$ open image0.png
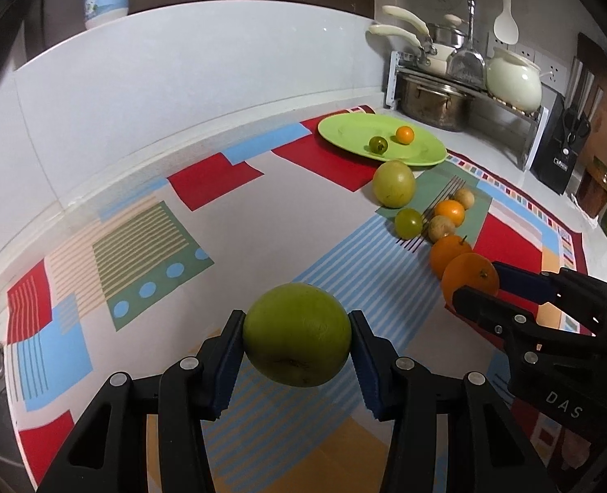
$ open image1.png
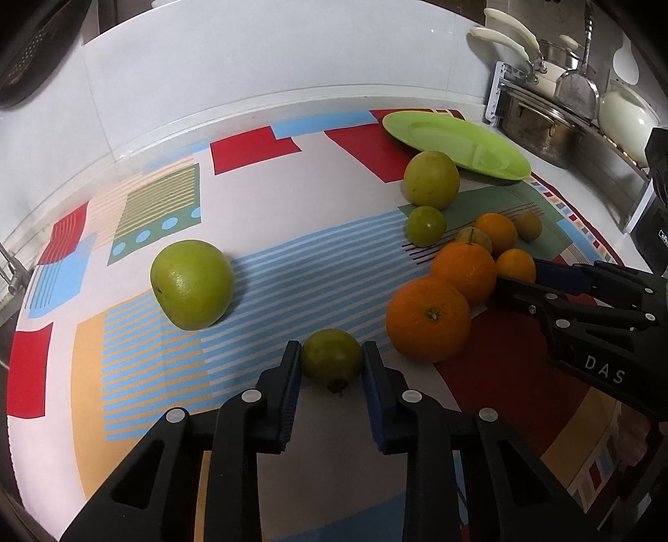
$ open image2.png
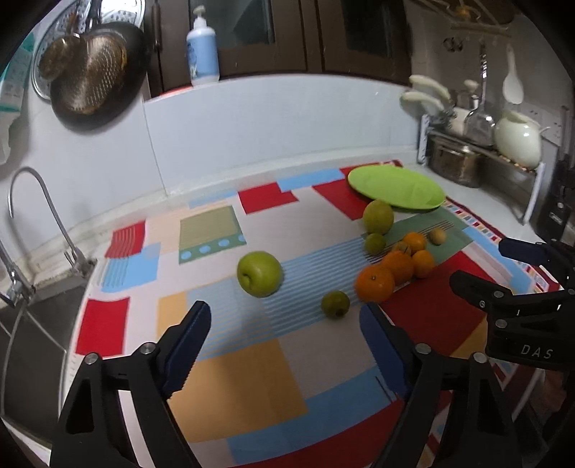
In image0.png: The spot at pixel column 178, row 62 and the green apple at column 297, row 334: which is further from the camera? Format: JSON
{"estimate": "spot at pixel column 178, row 62"}
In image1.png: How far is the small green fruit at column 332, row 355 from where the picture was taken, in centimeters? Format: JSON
{"estimate_cm": 10.4}
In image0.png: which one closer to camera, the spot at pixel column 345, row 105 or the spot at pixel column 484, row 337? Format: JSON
{"estimate": "spot at pixel column 484, row 337"}
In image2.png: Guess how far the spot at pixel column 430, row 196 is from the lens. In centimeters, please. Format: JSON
{"estimate_cm": 38.2}
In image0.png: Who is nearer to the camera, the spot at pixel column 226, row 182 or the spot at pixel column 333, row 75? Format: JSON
{"estimate": "spot at pixel column 226, row 182"}
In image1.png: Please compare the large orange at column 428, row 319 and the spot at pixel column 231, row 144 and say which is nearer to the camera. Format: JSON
{"estimate": "large orange at column 428, row 319"}
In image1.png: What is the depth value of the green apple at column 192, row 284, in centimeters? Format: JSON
{"estimate_cm": 11.0}
